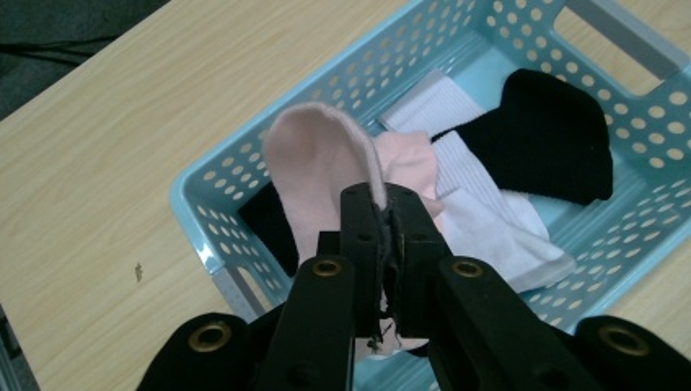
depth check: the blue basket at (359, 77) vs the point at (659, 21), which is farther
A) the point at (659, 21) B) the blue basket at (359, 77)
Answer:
A
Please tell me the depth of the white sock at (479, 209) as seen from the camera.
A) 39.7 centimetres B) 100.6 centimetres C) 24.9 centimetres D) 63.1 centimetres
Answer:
C
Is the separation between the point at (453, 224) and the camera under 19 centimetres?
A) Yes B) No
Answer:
B
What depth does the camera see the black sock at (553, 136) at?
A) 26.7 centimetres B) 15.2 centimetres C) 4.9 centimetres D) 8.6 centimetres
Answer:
A
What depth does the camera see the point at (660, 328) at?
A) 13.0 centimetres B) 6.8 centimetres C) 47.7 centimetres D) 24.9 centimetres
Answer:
D
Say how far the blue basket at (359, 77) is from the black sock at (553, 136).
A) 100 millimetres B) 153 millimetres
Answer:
B
